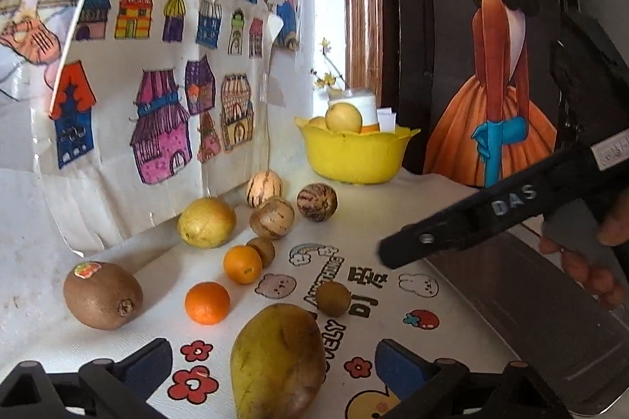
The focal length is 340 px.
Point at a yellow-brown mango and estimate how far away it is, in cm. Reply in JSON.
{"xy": [277, 365], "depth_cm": 15.2}
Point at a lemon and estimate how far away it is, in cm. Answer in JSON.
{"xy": [206, 222], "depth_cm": 31.8}
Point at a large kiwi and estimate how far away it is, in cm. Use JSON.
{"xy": [102, 295], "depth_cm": 20.9}
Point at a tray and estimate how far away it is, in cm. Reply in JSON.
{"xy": [543, 317], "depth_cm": 23.1}
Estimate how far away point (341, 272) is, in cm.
30.9
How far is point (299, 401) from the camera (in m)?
0.152
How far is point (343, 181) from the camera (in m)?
0.540
